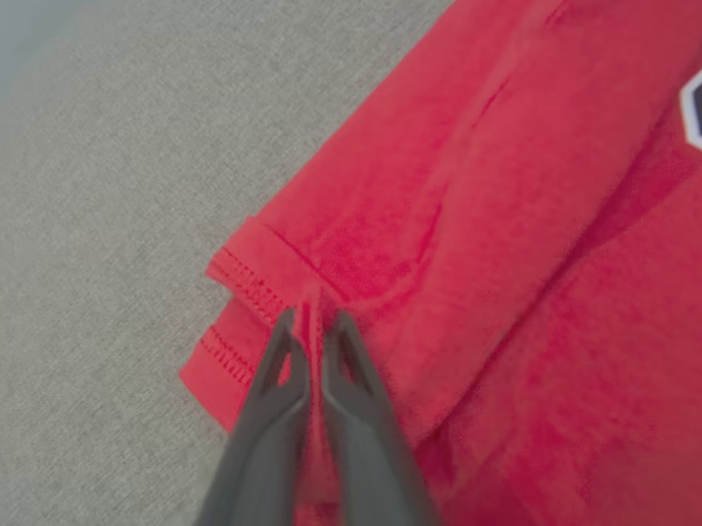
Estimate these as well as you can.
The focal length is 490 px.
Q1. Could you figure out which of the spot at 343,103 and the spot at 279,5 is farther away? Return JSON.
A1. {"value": "spot at 279,5"}

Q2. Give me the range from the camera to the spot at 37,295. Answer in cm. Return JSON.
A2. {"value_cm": 19.0}

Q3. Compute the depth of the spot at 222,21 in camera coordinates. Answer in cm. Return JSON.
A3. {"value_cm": 20.9}

